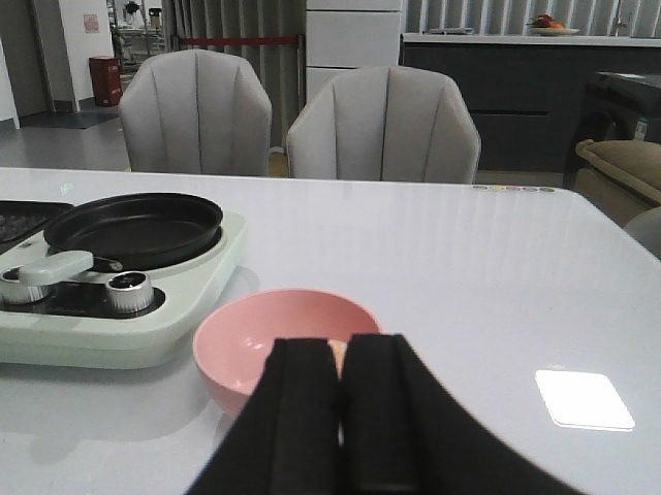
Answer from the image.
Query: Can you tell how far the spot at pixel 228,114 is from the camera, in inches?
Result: 68.8 in.
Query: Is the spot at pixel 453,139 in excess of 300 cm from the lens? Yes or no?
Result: No.
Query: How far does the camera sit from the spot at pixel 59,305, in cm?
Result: 38.9 cm.
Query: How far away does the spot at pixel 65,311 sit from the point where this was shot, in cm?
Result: 38.2 cm.
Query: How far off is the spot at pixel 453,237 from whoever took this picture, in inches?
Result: 26.8 in.
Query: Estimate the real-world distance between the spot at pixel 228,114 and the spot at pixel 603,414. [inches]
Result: 61.8 in.
